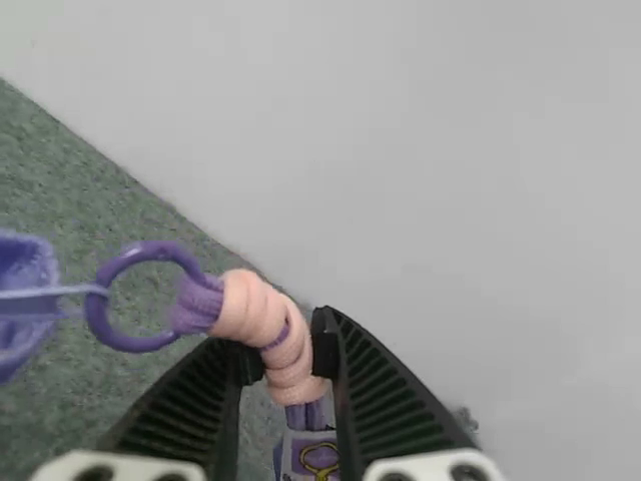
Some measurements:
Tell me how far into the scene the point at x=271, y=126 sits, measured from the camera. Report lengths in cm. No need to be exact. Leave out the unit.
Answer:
44
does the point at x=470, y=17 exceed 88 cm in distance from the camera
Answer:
No
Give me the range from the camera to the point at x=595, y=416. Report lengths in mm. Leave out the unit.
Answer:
644
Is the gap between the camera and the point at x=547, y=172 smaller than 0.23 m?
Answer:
No
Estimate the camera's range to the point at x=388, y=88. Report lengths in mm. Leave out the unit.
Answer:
418
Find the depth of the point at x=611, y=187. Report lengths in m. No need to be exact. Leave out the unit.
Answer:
0.47
